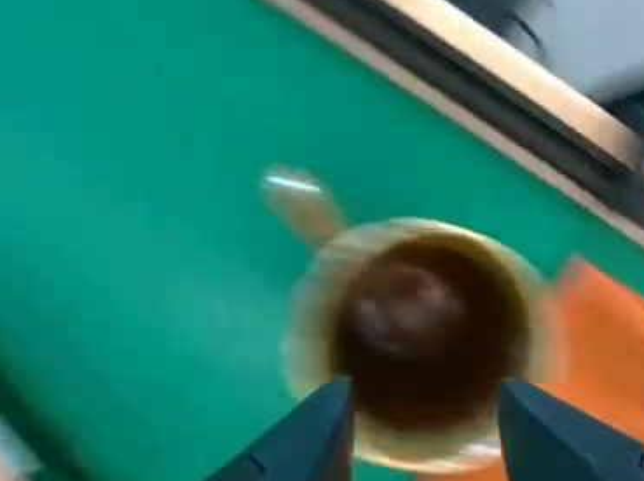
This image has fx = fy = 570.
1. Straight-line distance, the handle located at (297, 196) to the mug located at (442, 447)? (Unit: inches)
6.7 in
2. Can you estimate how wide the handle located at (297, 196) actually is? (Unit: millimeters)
32 mm
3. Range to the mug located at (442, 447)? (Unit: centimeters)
24.9 cm
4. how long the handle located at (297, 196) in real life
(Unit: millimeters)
53 mm
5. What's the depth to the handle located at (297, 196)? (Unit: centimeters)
33.1 cm
